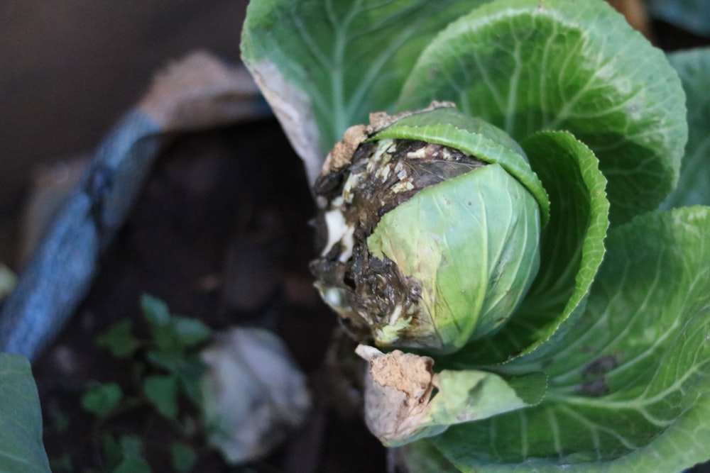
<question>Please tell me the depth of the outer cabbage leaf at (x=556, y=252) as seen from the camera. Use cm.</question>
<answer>49.4 cm</answer>
